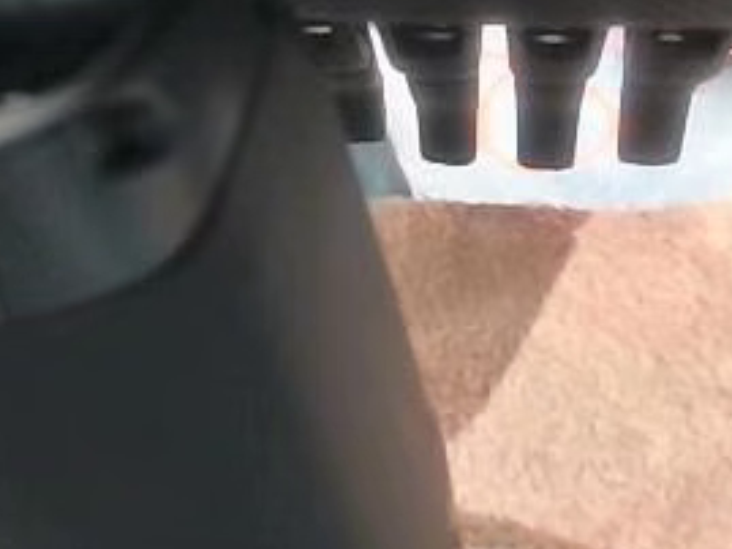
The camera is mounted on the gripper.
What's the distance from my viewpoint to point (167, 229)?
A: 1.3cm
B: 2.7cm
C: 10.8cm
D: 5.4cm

D

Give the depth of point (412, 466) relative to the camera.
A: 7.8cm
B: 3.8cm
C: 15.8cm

A

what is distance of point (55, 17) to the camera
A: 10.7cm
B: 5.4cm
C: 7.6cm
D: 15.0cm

B

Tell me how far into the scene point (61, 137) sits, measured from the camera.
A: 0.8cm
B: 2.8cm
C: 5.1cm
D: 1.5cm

C

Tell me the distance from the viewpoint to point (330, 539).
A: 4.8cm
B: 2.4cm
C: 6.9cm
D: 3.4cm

C

